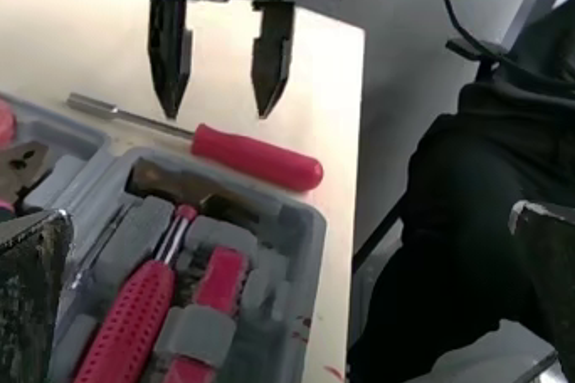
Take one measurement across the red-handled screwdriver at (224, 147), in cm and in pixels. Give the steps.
Physical span ≈ 17.0 cm
Edge pixels: (69, 96), (319, 179)
Span in the image = √((319 − 69)² + (179 − 96)²) = 263 px
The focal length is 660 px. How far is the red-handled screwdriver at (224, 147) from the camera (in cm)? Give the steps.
Depth = focal length × physical span ÷ span in the image = 660 × 17.0 ÷ 263 = 42.7 cm
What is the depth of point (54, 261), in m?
0.10
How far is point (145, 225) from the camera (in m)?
0.32
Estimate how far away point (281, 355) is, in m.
0.27
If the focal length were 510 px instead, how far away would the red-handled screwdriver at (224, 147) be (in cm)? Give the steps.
Depth = focal length × physical span ÷ span in the image = 510 × 17.0 ÷ 263 = 33.0 cm
